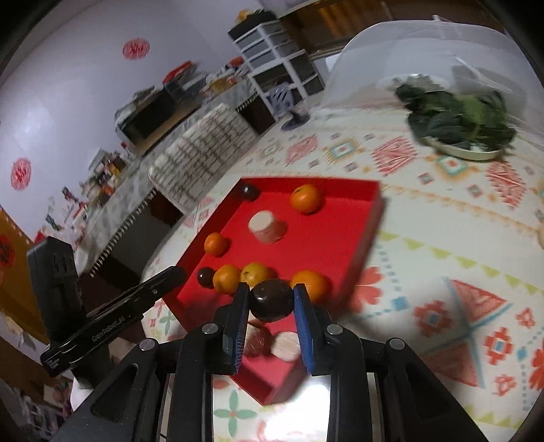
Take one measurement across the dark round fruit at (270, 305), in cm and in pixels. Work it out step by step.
Physical size ≈ 2.5 cm
Endpoints: (270, 279), (271, 322)
Apparent size = √((271 − 270)² + (322 − 279)²) = 43 px
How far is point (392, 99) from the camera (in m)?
0.30
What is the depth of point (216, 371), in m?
0.07
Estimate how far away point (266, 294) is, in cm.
11.1
